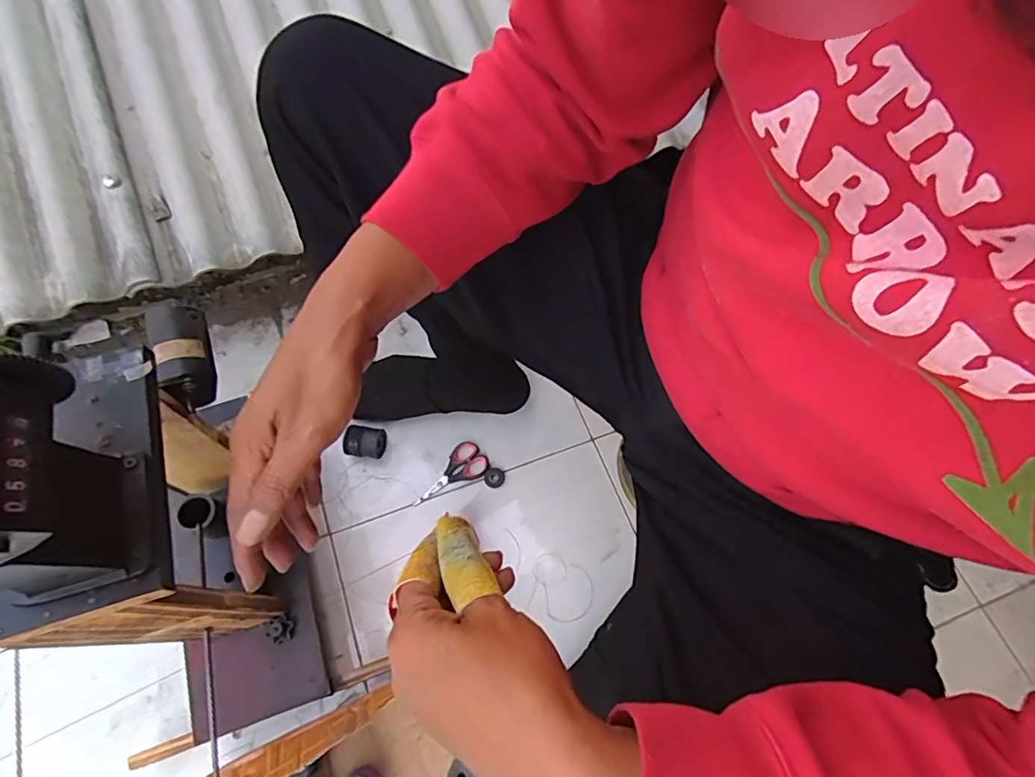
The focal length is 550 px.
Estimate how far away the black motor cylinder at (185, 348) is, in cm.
56.6
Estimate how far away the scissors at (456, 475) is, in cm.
80.0
